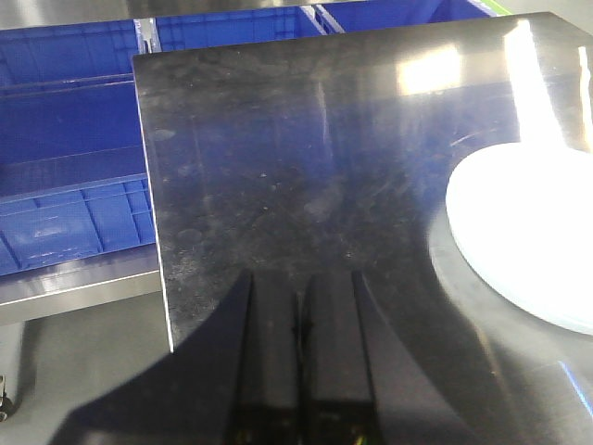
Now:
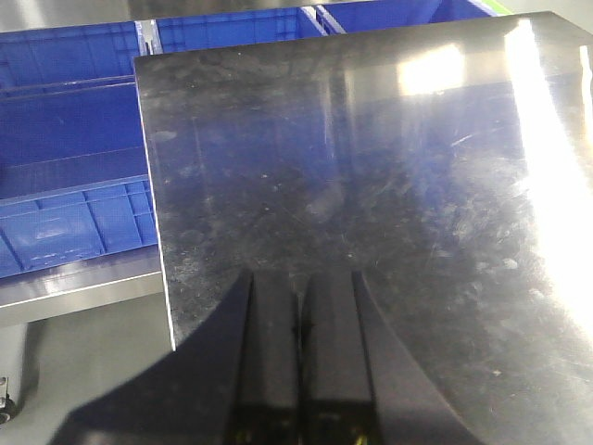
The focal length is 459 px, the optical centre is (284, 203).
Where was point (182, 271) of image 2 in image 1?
[180, 270]
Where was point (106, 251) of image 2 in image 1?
[103, 250]
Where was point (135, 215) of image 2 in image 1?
[133, 214]
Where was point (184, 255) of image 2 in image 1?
[182, 254]
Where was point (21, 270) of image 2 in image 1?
[19, 268]
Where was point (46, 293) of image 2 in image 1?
[44, 291]
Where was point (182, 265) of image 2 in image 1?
[180, 264]
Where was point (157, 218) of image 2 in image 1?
[155, 217]
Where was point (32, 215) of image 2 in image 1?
[30, 213]
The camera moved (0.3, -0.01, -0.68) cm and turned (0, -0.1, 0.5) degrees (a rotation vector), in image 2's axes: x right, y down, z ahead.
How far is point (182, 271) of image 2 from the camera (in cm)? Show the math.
Same point in image 1: (180, 270)
Lens distortion: small
Corrected for the turn = (180, 270) rotated by (0, 0.1, -0.5) degrees = (181, 271)
Disparity in x = 181 - 182 = -1 px, too small to triangulate
Estimated depth ~ 31.4 cm
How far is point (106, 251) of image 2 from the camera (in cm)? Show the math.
Same point in image 1: (103, 250)
Lens distortion: small
Corrected for the turn = (103, 250) rotated by (0, 0.1, -0.5) degrees = (104, 252)
Disparity in x = 104 - 106 = -2 px, too small to triangulate
Estimated depth ~ 85.9 cm
